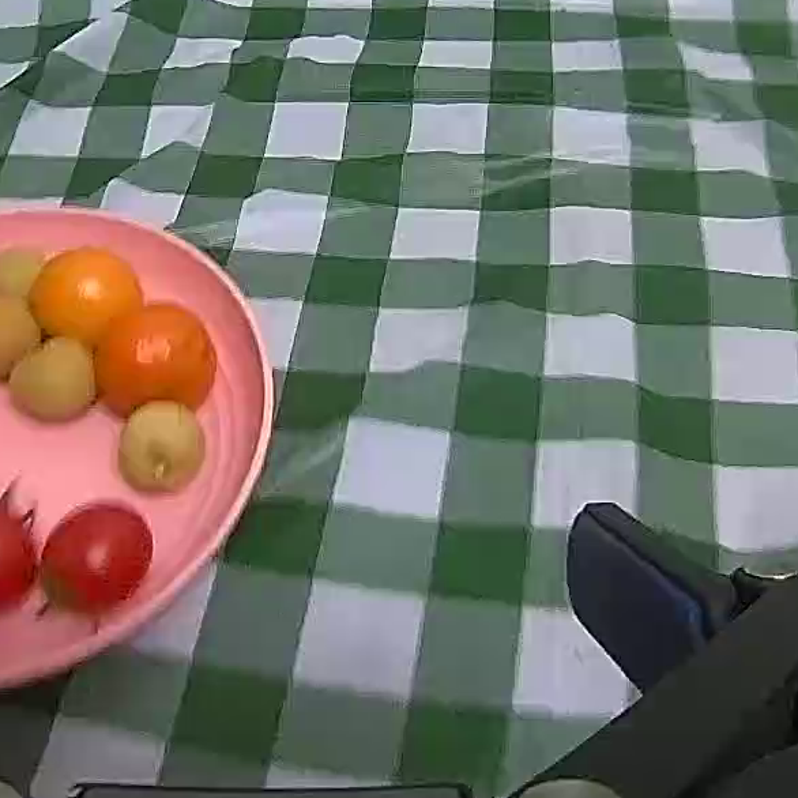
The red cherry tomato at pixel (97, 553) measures 30 millimetres across.
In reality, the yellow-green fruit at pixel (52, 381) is 28 millimetres wide.
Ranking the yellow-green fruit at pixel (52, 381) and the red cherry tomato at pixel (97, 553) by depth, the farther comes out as the yellow-green fruit.
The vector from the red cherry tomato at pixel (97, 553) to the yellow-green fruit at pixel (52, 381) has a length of 76 millimetres.
